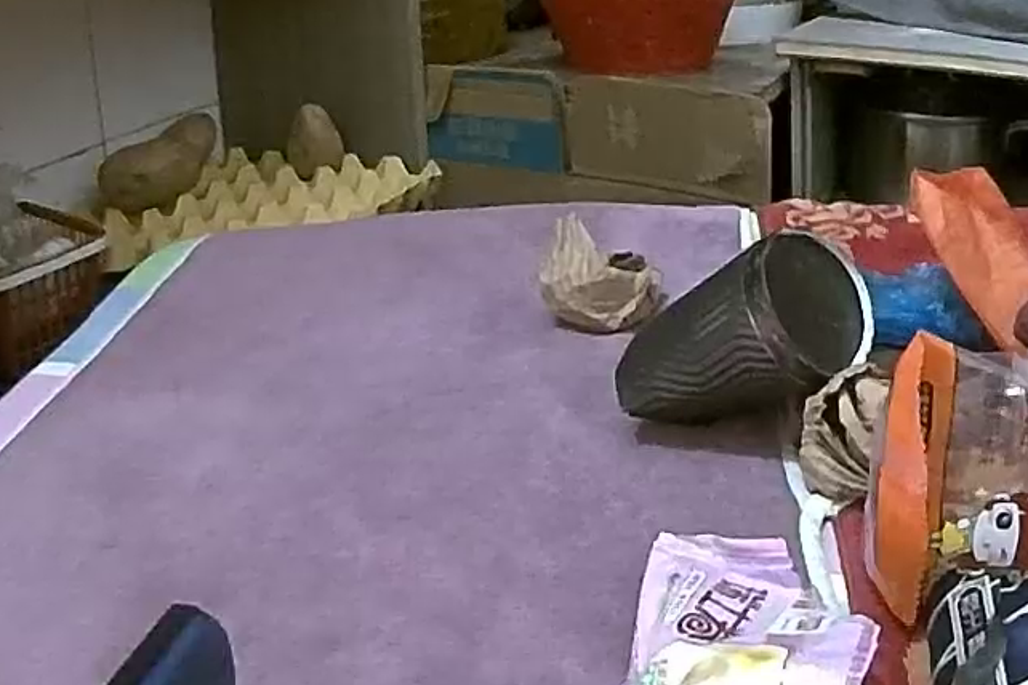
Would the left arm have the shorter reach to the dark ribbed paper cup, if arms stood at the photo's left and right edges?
no

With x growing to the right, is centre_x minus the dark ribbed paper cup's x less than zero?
yes

